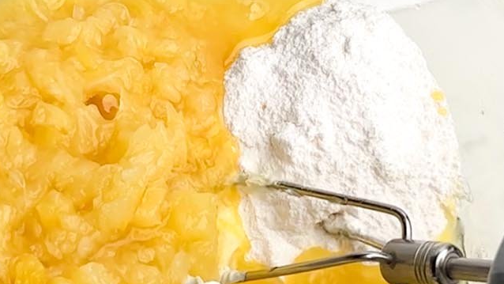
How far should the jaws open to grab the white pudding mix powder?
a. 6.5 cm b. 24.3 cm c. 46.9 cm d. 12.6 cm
a
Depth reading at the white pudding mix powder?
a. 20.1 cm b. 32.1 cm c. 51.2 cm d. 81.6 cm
c
